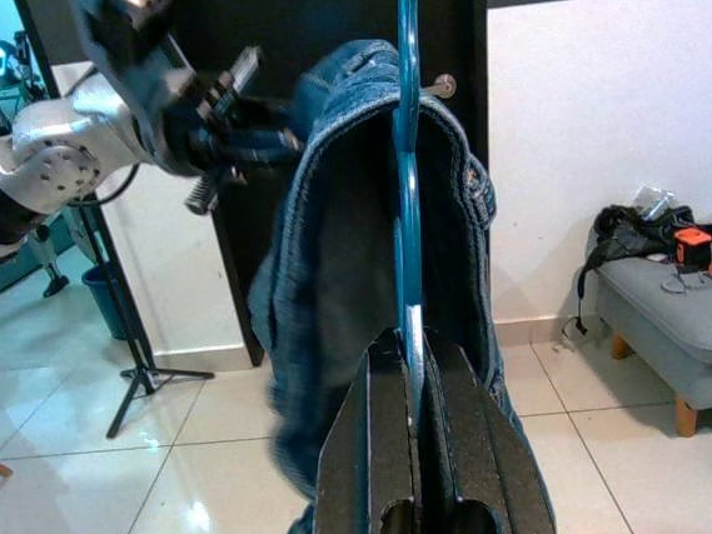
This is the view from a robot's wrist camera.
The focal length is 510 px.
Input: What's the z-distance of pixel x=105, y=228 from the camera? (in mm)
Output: 1452
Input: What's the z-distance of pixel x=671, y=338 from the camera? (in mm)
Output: 1028
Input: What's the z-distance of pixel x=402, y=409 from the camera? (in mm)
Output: 75
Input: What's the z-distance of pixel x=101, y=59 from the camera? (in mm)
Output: 299
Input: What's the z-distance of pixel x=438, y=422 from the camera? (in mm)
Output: 75
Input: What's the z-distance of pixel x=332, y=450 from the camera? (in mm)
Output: 72
